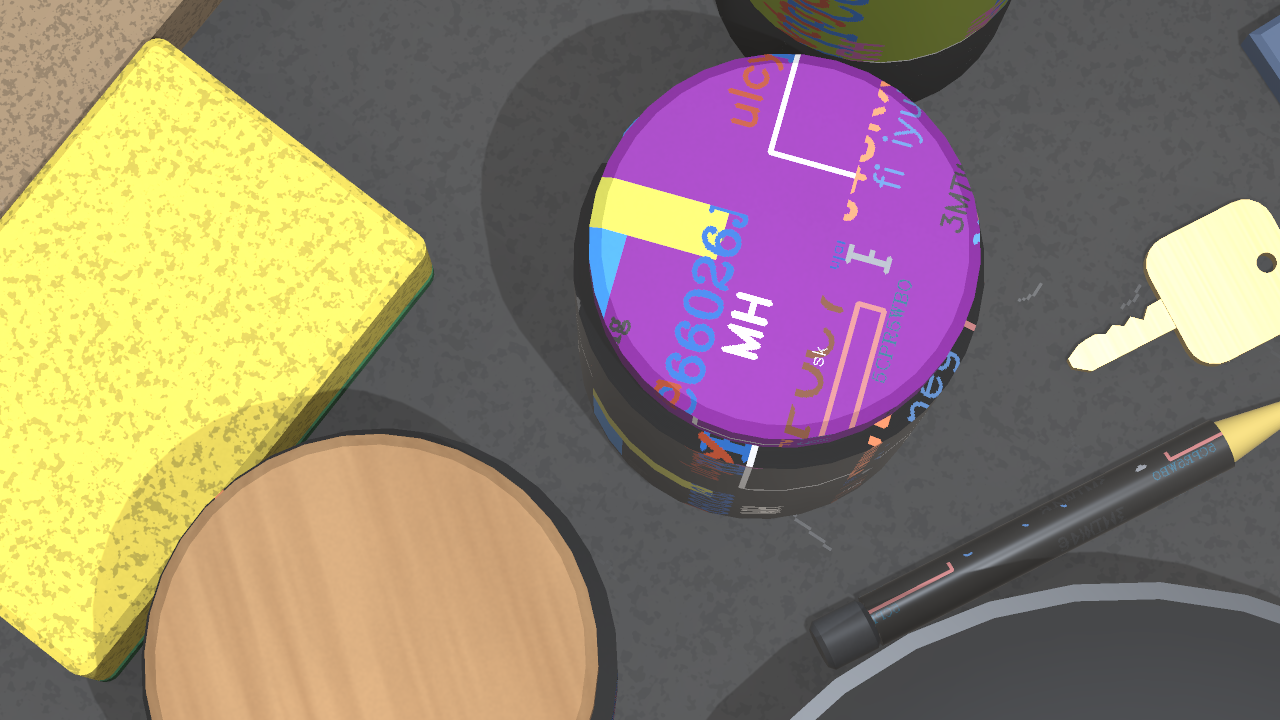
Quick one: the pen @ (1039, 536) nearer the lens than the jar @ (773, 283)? No
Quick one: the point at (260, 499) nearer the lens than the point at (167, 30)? Yes
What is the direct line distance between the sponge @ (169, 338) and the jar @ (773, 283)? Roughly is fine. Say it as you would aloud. One hundred thirty-four millimetres
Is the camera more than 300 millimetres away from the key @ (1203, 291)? Yes
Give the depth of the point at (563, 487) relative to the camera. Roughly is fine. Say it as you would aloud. Six hundred eight millimetres
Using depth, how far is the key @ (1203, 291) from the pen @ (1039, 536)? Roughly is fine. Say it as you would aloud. Fifty-nine millimetres
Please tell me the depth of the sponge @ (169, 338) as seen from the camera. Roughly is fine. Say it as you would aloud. Five hundred eighty-one millimetres
